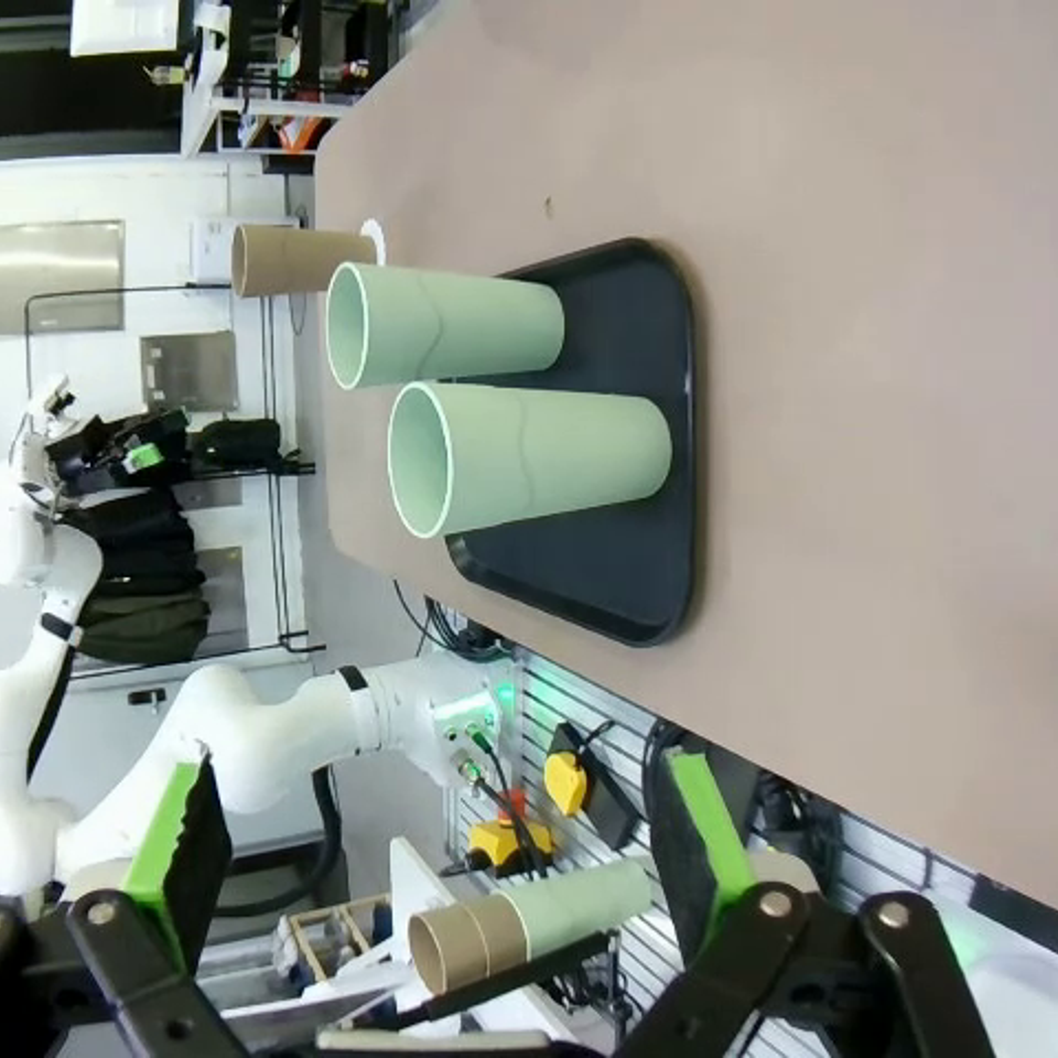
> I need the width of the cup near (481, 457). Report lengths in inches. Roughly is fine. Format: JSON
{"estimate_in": 3}
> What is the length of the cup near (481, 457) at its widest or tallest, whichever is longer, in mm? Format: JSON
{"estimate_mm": 173}
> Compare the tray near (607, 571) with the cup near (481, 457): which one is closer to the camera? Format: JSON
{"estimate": "cup"}
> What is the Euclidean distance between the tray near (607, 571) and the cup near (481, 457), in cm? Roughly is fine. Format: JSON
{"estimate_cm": 19}
